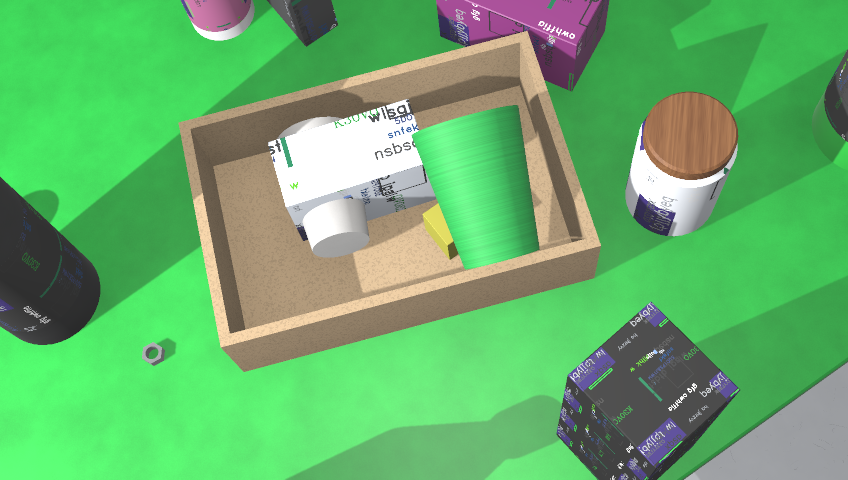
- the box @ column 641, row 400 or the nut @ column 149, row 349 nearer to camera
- The box
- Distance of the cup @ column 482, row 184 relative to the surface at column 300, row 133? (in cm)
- Approx. 16.9 cm
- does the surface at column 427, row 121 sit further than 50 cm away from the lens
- Yes
